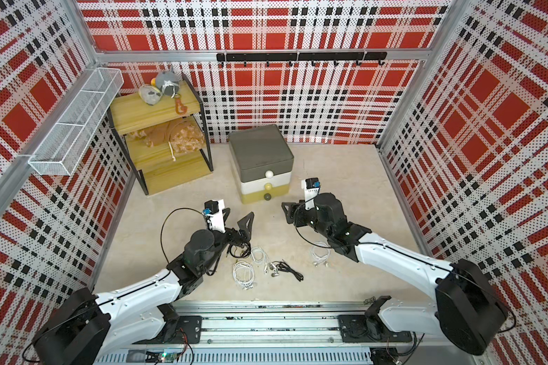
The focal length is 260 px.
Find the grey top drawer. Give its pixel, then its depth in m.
(260, 151), 0.924 m
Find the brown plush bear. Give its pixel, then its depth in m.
(184, 136), 0.900 m
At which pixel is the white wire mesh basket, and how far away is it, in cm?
(59, 152), 69.8 cm
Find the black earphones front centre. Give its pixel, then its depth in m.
(281, 266), 0.866 m
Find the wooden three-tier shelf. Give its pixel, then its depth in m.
(160, 139), 0.917 m
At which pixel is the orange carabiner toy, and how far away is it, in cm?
(181, 109), 86.8 cm
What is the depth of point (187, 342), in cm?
72.8
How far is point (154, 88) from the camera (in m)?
0.87
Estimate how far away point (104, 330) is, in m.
0.42
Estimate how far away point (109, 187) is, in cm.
103.3
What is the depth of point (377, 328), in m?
0.65
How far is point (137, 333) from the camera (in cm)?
55.7
